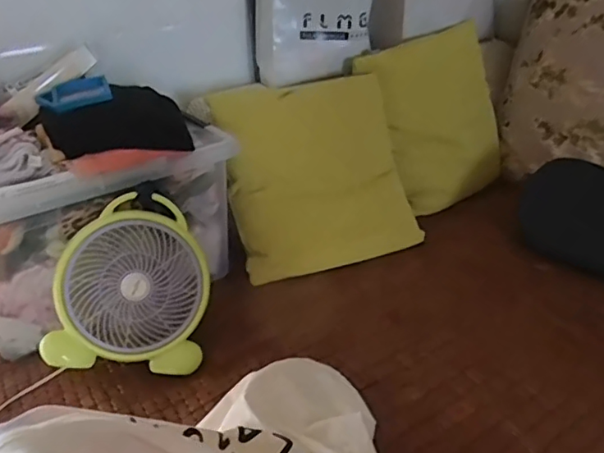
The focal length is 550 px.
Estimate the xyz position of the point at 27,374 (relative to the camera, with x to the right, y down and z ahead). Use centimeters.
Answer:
(-41.7, 22.5, 83.5)

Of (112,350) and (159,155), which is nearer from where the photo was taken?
(112,350)

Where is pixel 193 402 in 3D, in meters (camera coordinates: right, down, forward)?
(-0.153, 0.248, 0.775)

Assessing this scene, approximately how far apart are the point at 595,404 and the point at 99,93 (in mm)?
898

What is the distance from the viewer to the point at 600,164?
1.280 meters

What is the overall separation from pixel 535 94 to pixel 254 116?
742 mm

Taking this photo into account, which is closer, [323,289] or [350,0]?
[323,289]

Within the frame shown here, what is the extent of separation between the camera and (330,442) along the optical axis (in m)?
0.661

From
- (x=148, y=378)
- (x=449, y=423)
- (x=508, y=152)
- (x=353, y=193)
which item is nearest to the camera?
(x=449, y=423)

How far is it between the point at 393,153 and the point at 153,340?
0.692m

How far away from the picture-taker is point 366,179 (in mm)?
1201

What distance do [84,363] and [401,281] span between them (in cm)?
57.4

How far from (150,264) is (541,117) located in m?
1.057

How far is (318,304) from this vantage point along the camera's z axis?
960mm

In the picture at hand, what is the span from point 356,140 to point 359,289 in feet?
1.148

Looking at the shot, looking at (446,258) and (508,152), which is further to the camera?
(508,152)

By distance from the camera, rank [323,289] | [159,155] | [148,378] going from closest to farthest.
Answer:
[148,378]
[159,155]
[323,289]

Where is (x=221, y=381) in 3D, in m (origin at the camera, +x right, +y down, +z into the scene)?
(-0.118, 0.228, 0.813)

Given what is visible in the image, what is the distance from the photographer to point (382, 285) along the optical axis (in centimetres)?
103.5

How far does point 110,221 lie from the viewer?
2.595ft

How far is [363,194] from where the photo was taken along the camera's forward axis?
118.6 cm

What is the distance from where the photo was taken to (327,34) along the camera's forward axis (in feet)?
4.036

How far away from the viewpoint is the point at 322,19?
120.7cm
